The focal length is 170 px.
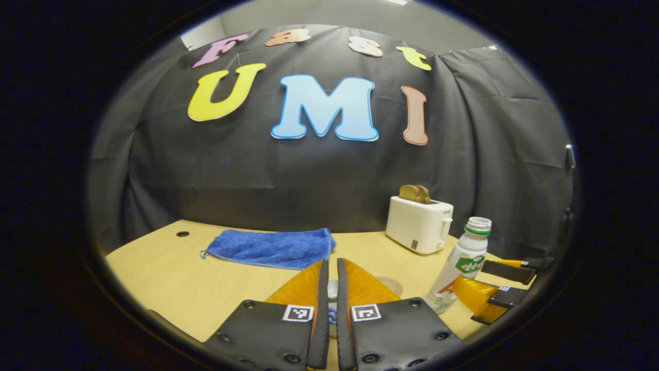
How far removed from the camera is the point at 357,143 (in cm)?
58.5

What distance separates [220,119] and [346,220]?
695 mm

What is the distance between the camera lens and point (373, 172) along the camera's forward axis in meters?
0.606

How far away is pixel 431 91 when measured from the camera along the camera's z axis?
0.586 meters

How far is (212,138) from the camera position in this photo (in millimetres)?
503

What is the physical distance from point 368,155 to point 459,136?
20.67 inches

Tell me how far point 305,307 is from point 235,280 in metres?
0.347

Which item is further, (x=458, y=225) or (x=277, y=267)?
(x=458, y=225)

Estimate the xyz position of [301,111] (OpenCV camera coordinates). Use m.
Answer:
(-0.106, -0.332, 0.556)

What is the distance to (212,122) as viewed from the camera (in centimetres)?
49.1

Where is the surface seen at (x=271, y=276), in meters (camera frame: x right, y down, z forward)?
(-0.141, 0.243, 0.320)

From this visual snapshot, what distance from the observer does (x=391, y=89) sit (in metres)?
0.573

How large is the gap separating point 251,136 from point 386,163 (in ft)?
1.765

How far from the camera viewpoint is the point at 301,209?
0.593 metres

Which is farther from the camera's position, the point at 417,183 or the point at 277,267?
the point at 417,183

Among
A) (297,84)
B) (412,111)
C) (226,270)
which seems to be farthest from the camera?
(412,111)

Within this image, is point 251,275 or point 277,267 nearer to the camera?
point 251,275

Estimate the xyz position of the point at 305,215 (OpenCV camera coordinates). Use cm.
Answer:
(-9.0, 11.5, 59.8)

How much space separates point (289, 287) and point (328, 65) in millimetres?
846

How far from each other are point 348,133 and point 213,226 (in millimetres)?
708

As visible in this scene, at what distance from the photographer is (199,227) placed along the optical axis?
0.511m

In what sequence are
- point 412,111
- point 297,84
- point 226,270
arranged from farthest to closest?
point 412,111 > point 297,84 > point 226,270

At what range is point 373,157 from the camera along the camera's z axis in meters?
0.598
